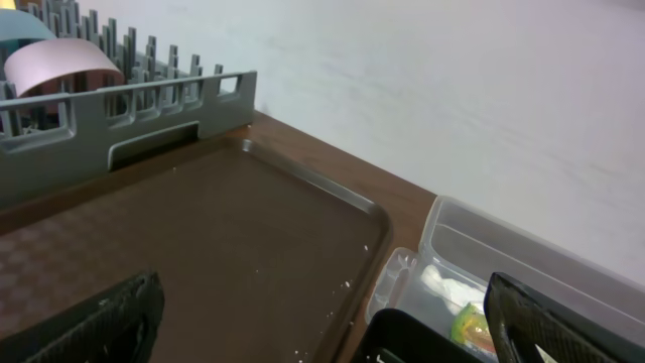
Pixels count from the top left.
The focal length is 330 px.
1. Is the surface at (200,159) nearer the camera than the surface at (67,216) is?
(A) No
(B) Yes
(A) No
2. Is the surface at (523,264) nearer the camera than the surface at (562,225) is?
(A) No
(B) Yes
(B) Yes
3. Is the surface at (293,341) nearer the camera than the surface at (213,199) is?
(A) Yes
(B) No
(A) Yes
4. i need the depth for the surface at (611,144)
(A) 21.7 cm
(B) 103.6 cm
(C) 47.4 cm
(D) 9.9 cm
(C) 47.4 cm
